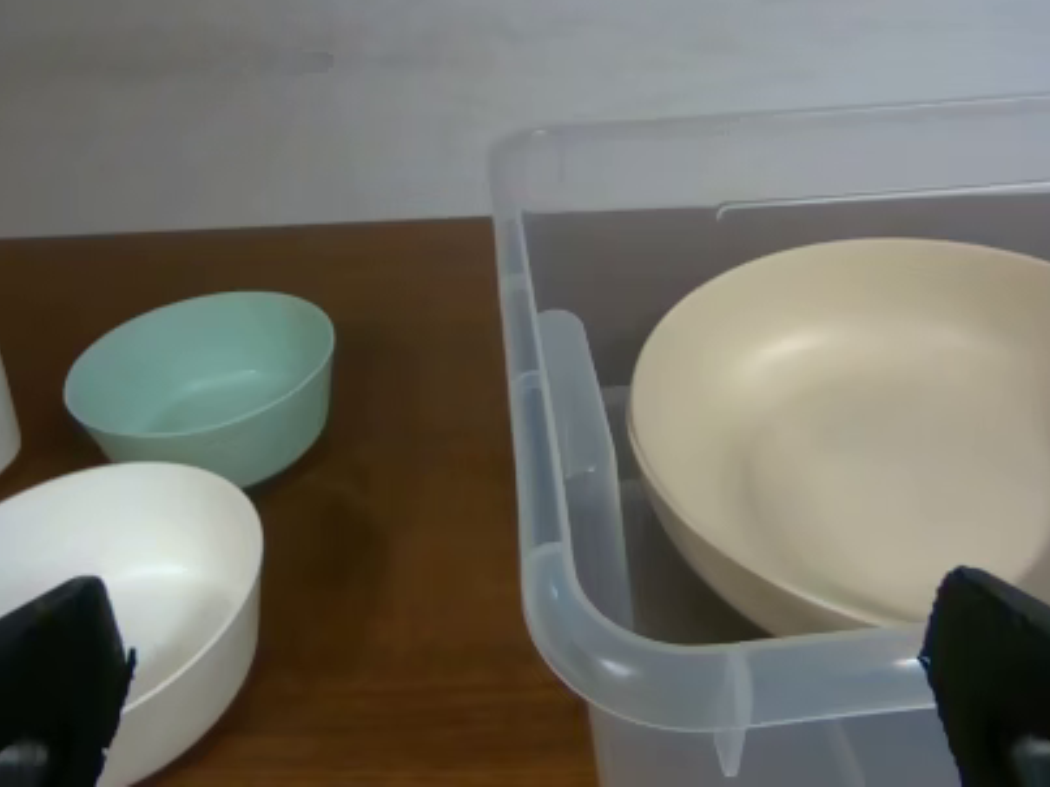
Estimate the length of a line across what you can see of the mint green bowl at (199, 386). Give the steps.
Real span ≈ 11.7 cm
Edge pixels: (82, 354), (327, 403)
Span in pixels = √((327 − 82)² + (403 − 354)²) = 250 px
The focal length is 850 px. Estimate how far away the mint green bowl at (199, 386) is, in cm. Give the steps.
Depth = focal length × real span ÷ span in pixels = 850 × 11.7 ÷ 250 = 39.8 cm
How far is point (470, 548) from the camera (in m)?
0.338
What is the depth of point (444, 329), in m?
0.490
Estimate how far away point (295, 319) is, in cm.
42.2
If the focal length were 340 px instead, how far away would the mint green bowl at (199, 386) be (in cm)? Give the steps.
Depth = focal length × real span ÷ span in pixels = 340 × 11.7 ÷ 250 = 15.9 cm
